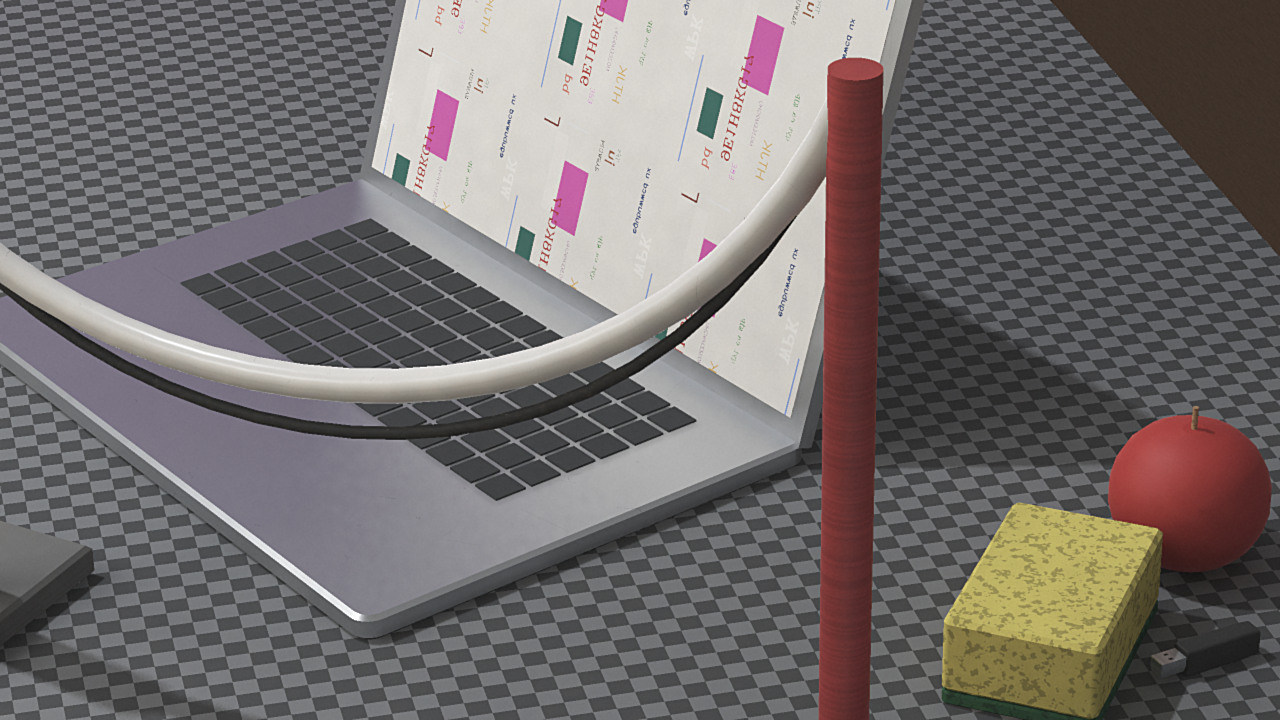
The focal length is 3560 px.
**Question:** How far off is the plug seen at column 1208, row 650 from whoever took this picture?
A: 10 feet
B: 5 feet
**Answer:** B

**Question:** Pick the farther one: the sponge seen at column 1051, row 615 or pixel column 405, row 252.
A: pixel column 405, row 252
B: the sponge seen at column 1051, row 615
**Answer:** A

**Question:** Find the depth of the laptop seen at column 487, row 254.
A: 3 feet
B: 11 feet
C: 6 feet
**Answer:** C

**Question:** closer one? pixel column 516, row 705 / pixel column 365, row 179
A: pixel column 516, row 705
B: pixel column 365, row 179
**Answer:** A

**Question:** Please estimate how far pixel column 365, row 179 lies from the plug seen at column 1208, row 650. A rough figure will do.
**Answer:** 2 feet.

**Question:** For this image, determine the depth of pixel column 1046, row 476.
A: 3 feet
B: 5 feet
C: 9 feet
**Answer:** B

